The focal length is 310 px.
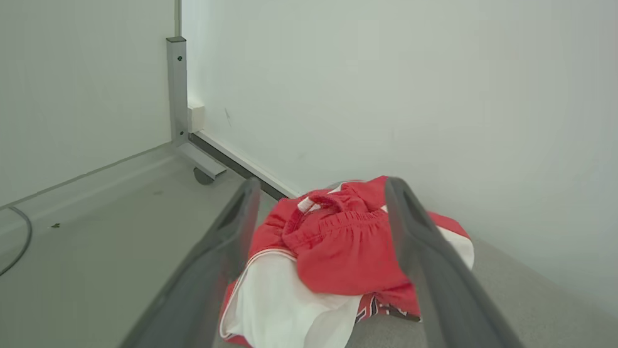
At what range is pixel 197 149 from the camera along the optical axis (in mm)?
957

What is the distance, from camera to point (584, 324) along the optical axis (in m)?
0.365

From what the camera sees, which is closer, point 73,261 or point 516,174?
point 516,174

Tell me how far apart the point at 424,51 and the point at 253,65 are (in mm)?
417

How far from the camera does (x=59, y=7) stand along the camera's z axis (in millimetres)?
530

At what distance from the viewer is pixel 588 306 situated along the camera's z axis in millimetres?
398

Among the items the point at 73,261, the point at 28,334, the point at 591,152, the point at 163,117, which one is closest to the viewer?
the point at 591,152

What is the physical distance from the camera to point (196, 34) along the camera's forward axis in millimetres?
829

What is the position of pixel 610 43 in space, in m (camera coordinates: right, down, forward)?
(0.437, -0.189, 0.403)

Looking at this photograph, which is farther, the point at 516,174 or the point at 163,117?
the point at 163,117

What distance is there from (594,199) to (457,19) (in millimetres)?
386

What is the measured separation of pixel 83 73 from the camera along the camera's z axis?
614 mm

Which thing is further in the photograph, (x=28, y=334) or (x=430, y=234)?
(x=28, y=334)

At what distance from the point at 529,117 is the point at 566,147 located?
7.7 cm

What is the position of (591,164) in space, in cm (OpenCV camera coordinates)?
(46.5, -1.6, 46.5)

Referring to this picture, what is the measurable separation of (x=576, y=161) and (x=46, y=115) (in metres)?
0.982

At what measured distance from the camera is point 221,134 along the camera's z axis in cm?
93.2

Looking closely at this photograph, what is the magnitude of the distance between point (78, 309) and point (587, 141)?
96.3 centimetres

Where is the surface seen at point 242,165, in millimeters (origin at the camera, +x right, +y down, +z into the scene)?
(-200, -26, 918)

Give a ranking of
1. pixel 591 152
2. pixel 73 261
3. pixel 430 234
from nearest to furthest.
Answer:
pixel 430 234
pixel 591 152
pixel 73 261

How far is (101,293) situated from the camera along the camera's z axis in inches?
24.15

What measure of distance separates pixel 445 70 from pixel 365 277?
43.4 centimetres

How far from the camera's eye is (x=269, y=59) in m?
0.731
